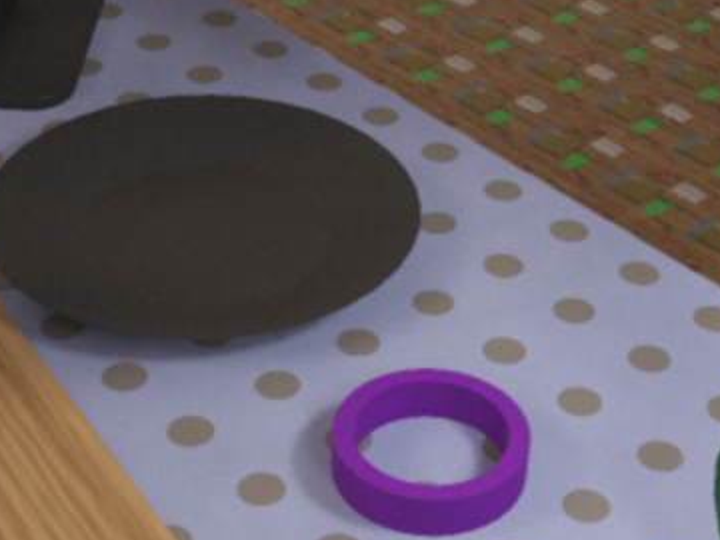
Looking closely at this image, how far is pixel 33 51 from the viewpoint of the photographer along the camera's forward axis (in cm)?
112.8

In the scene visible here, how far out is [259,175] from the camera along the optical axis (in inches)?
40.41

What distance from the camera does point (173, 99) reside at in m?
1.061

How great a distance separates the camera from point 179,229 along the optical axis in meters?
0.978

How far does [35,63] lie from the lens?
1115mm

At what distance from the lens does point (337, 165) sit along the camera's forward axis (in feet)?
3.352

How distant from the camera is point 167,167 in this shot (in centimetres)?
103.0
